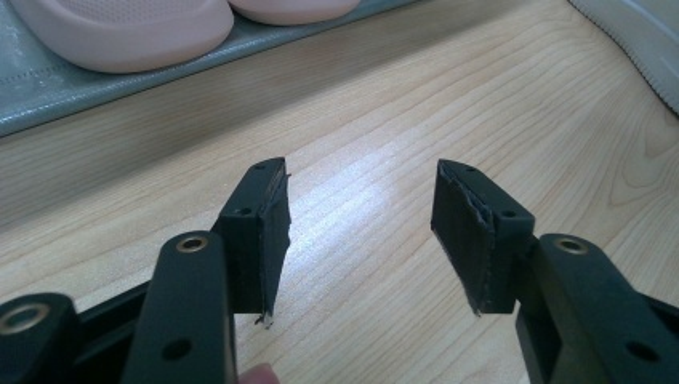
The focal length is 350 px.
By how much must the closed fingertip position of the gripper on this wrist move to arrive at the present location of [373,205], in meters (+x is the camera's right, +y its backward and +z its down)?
(0.012, -0.064, 0.011)

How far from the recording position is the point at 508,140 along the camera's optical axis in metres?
0.220

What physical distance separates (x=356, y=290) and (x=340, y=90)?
119 mm

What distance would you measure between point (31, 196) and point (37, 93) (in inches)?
1.96

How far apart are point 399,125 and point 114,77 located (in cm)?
14.8

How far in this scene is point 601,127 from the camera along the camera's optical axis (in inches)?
9.81

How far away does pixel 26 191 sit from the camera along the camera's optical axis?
138 mm

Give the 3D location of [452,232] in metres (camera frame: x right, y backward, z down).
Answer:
(0.032, -0.098, 0.012)

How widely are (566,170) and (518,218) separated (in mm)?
176

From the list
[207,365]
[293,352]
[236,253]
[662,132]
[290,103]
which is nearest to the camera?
[207,365]

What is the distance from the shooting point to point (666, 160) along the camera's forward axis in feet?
0.810

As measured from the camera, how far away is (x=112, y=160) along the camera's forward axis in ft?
0.501

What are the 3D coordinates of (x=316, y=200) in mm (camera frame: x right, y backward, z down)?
(-11, -165, 4)

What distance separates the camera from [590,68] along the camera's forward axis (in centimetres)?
29.0

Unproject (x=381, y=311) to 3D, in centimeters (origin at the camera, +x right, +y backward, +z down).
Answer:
(1.8, -14.6, 5.0)

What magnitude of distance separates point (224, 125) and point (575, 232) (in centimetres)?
19.8

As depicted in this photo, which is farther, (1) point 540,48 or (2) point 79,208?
(1) point 540,48

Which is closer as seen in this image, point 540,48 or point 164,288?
point 164,288

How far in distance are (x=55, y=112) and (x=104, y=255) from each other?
0.239 ft

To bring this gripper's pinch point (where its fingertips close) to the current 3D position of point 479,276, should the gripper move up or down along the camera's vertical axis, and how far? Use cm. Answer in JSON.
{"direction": "down", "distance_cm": 2.5}

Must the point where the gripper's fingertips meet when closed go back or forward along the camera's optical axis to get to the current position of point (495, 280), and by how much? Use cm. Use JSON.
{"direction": "back", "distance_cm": 2.7}

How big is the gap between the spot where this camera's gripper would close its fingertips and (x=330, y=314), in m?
0.064

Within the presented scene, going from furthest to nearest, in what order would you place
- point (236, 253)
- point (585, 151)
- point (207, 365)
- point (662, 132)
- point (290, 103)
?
1. point (662, 132)
2. point (585, 151)
3. point (290, 103)
4. point (236, 253)
5. point (207, 365)

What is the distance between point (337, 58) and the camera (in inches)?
8.73

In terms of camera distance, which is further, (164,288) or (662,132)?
(662,132)

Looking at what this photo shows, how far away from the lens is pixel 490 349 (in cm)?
14.8

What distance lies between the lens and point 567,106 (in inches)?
9.98
